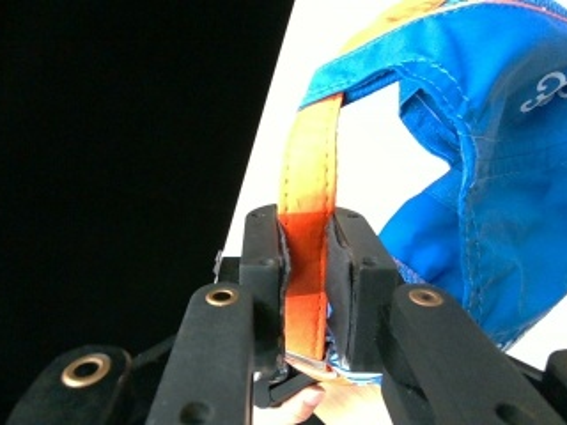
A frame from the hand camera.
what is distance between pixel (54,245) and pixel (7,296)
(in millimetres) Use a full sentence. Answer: Taking depth into account, pixel (54,245) and pixel (7,296) are 185 millimetres apart.
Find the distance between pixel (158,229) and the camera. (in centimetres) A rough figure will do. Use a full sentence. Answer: Pixel (158,229) sits 120 centimetres from the camera.
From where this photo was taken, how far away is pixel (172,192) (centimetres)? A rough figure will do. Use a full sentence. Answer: The distance from the camera to pixel (172,192) is 119 centimetres.
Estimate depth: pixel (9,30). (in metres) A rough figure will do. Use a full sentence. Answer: The distance from the camera to pixel (9,30) is 0.87 metres.
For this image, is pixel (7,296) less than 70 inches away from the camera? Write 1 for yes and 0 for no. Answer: 1
